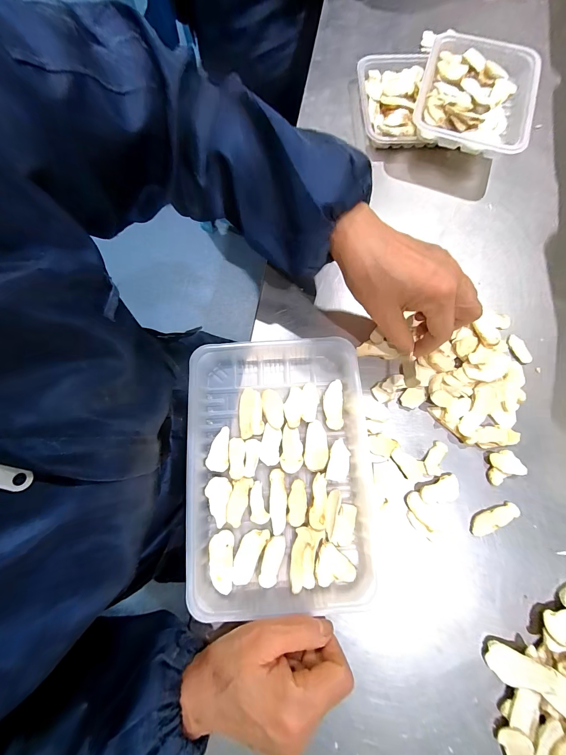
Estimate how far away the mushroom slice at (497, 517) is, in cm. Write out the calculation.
Edges: (469, 529), (519, 508)
Physical size: about 5.0 cm
Apparent size = sqrt((519 - 469)^2 + (529 - 508)^2) = 54 px
Focal length: about 290 px
Depth = focal length * physical size / apparent size = 290 * 5.0 / 54 = 26.9 cm
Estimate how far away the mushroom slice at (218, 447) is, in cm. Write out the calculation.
Edges: (223, 426), (222, 473)
Physical size: about 4.4 cm
Apparent size = sqrt((223 - 222)^2 + (473 - 426)^2) = 47 px
Depth = focal length * physical size / apparent size = 290 * 4.4 / 47 = 27.1 cm
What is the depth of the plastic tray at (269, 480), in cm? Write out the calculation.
Edges: (280, 341), (280, 615)
Physical size: about 25.6 cm
Apparent size = 615 - 341 = 274 px
Depth = focal length * physical size / apparent size = 290 * 25.6 / 274 = 27.1 cm
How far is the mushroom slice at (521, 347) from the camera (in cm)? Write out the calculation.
Edges: (510, 334), (528, 364)
Physical size: about 3.6 cm
Apparent size = sqrt((528 - 510)^2 + (364 - 334)^2) = 35 px
Depth = focal length * physical size / apparent size = 290 * 3.6 / 35 = 29.8 cm
